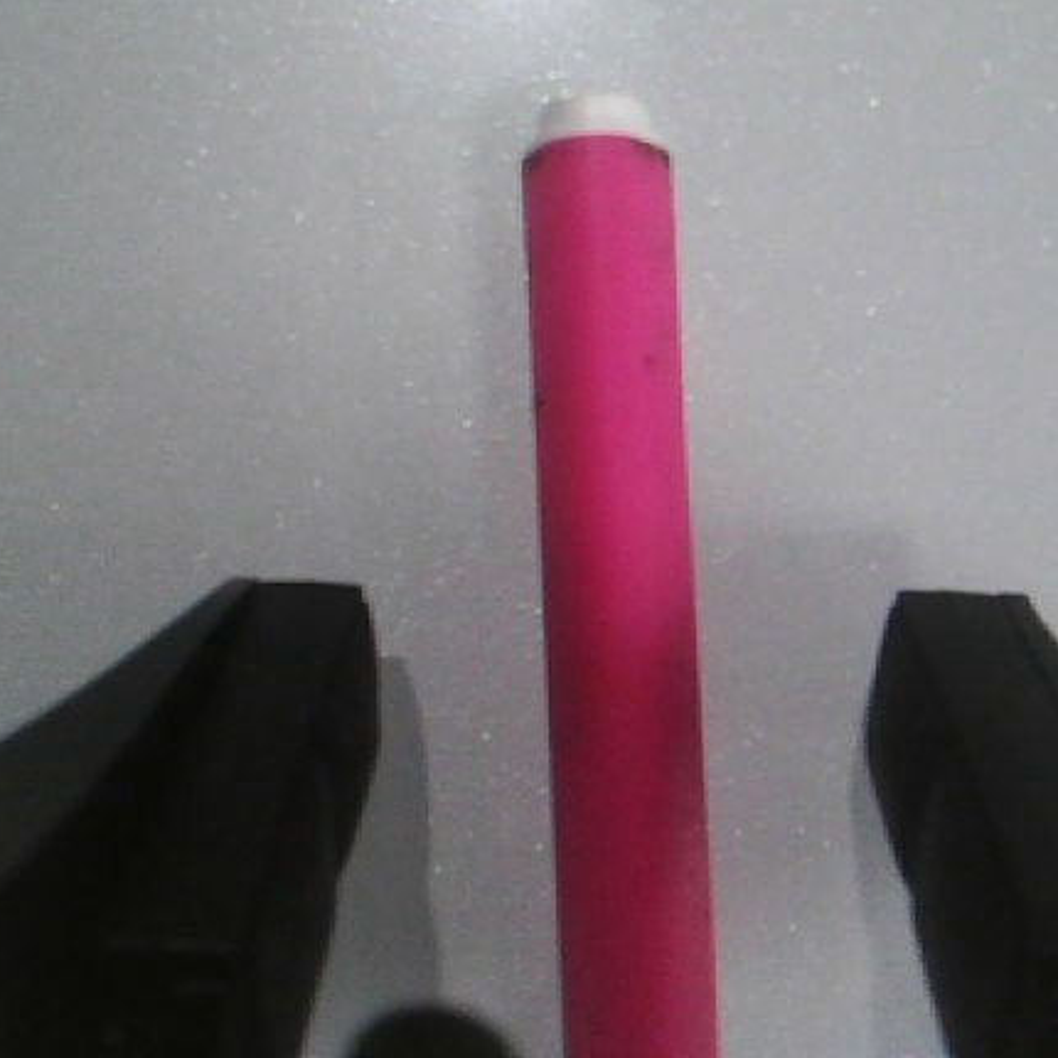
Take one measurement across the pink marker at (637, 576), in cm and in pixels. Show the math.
Physical span ~ 1.5 cm
Edge pixels: (545, 581), (692, 574)
Apparent span = sqrt((692 - 545)**2 + (581 - 574)**2) = 147 px
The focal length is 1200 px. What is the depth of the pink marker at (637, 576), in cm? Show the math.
Distance = focal length * physical span / apparent span = 1200 * 1.5 / 147 = 12.2 cm
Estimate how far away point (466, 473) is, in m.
0.13
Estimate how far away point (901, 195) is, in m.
0.14
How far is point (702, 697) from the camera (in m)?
0.13
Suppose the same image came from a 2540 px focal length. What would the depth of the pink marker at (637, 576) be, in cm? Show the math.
Distance = focal length * physical span / apparent span = 2540 * 1.5 / 147 = 25.9 cm
